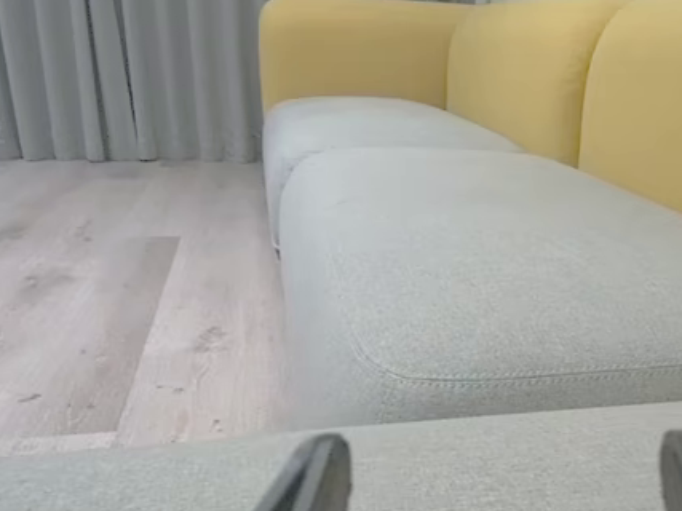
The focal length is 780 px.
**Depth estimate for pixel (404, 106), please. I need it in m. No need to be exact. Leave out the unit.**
2.4

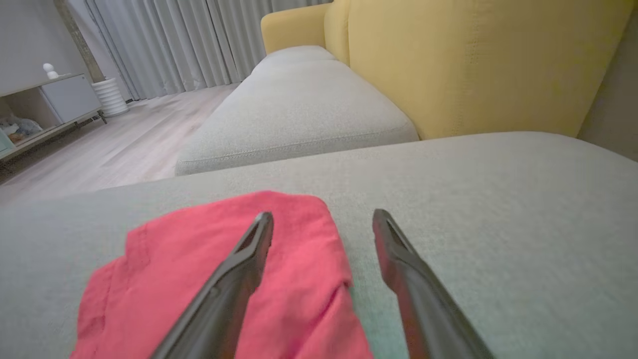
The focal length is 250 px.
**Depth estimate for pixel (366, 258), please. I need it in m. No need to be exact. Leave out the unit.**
0.2

